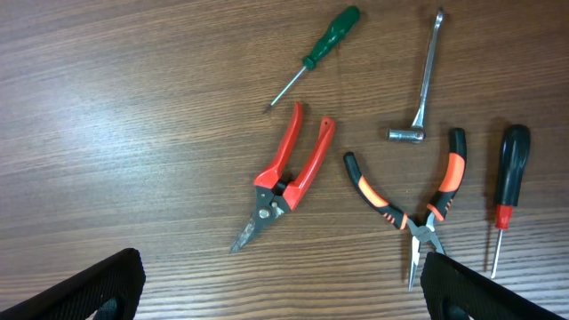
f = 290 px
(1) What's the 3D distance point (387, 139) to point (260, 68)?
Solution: 151 mm
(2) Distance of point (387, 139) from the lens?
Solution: 291 mm
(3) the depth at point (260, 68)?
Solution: 305 mm
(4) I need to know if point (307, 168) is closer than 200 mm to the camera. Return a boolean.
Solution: False
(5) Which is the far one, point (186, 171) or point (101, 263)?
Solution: Point (186, 171)
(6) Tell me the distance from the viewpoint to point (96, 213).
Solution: 328 mm
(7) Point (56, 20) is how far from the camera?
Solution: 329 mm
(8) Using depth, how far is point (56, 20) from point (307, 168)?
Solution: 334 mm
